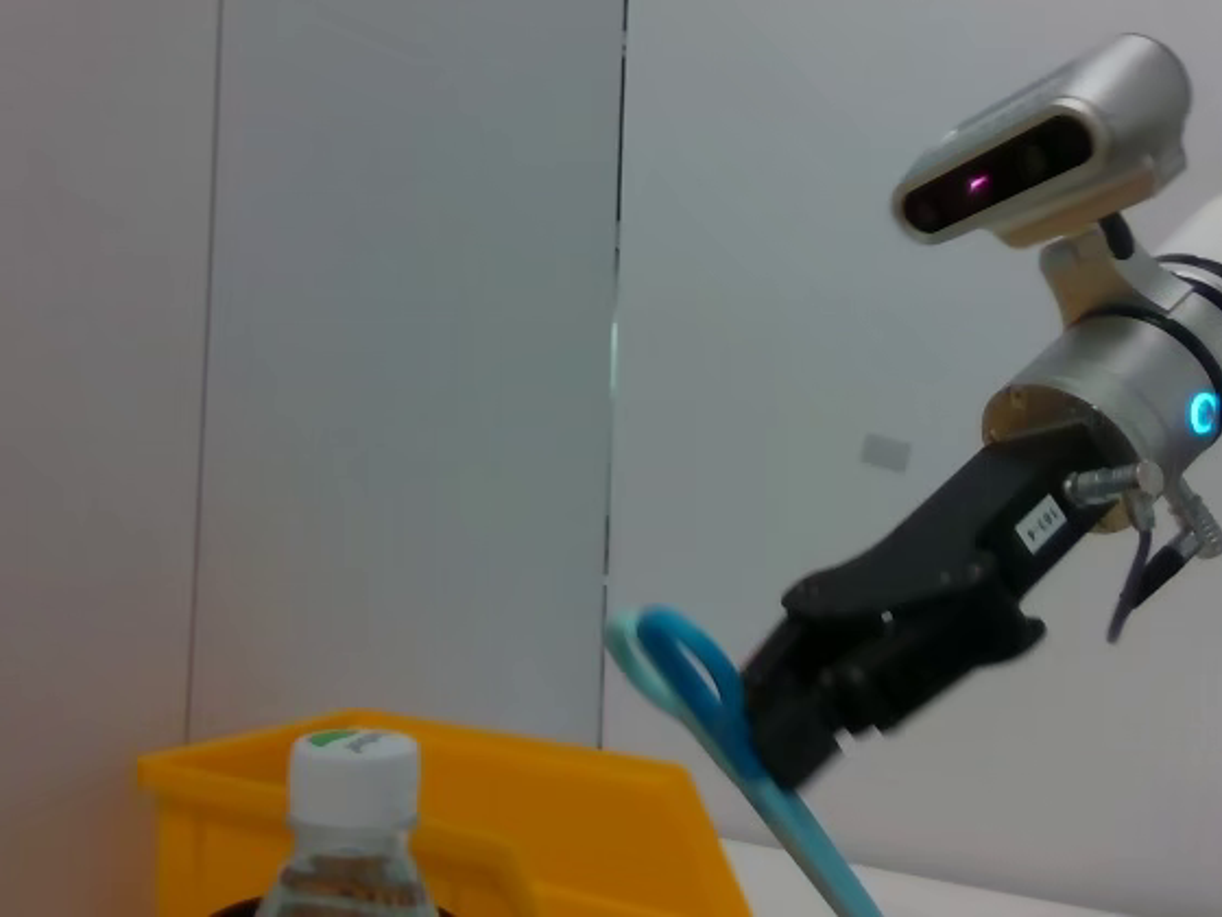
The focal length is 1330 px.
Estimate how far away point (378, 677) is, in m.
0.731
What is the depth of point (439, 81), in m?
0.773
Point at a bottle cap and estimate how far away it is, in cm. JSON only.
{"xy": [354, 780], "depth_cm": 31.3}
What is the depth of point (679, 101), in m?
0.950
